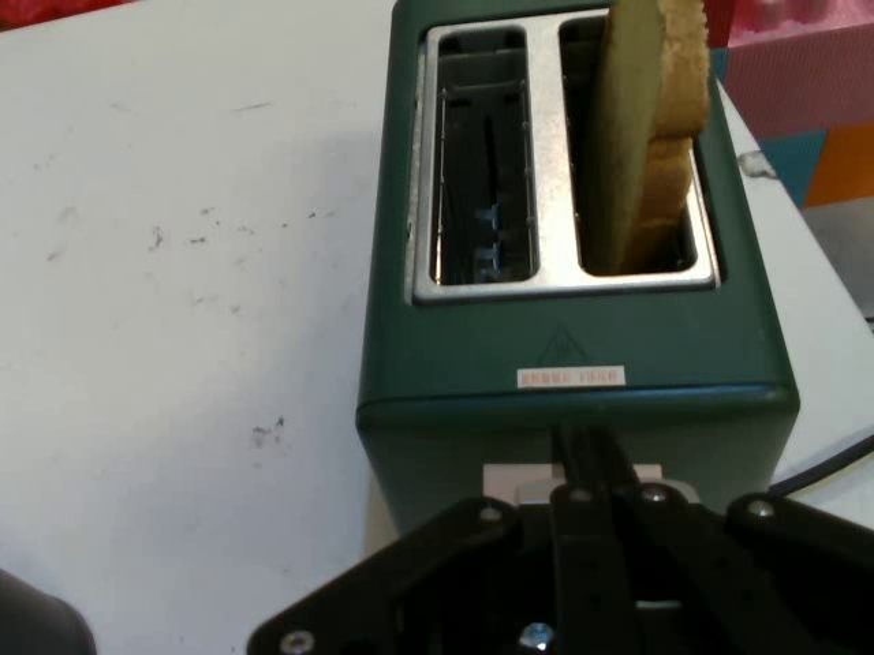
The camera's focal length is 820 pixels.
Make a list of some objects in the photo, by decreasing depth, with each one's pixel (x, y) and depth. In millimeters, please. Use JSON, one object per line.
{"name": "bread slice", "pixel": [650, 98], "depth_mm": 254}
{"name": "green toaster", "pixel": [489, 332], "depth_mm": 250}

